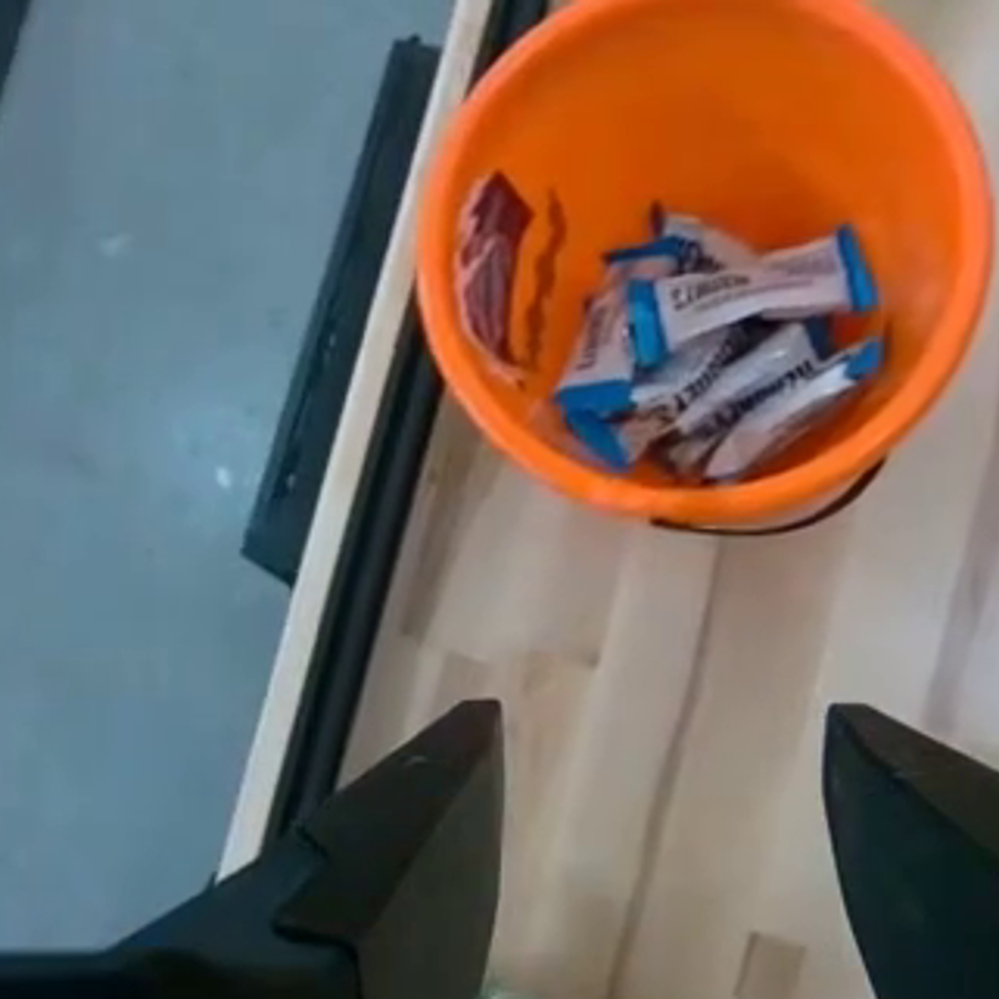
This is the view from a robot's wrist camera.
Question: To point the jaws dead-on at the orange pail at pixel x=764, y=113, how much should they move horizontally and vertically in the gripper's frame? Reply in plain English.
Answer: It's 5.4cm to the right and 8.5cm up.

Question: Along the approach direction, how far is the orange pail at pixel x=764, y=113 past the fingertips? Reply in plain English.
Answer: 28.4cm.

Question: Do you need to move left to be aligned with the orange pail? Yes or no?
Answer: No

